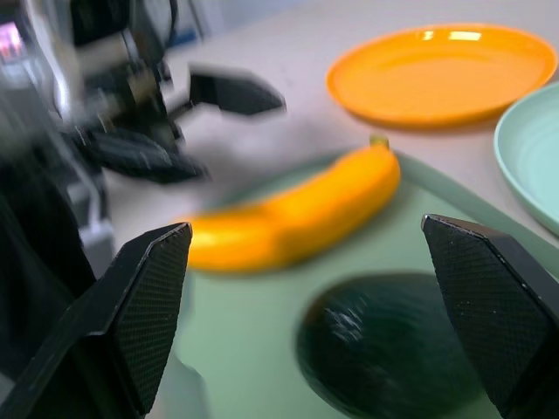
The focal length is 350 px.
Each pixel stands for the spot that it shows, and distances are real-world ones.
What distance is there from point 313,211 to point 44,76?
163 mm

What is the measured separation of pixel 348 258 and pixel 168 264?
0.14 meters

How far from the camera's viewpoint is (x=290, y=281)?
0.20 m

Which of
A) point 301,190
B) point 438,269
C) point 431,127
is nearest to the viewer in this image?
point 438,269

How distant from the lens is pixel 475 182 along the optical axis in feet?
0.74

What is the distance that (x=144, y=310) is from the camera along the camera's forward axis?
0.07 m

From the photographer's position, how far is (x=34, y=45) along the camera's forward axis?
0.582 feet

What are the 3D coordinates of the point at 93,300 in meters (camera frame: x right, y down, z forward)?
(-0.032, 0.016, 0.061)

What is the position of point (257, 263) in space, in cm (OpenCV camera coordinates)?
(-1.0, 3.1, 19.8)

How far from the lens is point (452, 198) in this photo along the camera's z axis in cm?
21.9

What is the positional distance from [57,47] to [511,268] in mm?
211

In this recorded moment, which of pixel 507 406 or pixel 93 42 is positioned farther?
pixel 93 42

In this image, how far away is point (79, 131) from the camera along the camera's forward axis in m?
0.18

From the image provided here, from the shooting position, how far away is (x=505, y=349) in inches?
2.59

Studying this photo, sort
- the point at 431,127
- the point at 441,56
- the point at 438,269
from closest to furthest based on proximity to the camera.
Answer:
1. the point at 438,269
2. the point at 431,127
3. the point at 441,56

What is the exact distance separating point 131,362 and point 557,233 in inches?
8.31

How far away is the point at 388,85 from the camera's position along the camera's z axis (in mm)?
353

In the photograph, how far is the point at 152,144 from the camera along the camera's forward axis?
16.8 centimetres

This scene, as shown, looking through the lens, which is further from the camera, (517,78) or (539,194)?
(517,78)

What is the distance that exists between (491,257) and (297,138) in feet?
0.86

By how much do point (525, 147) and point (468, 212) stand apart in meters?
0.07

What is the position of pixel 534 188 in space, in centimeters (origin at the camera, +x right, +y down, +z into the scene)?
(15.6, -1.3, 20.5)

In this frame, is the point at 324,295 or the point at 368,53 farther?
the point at 368,53
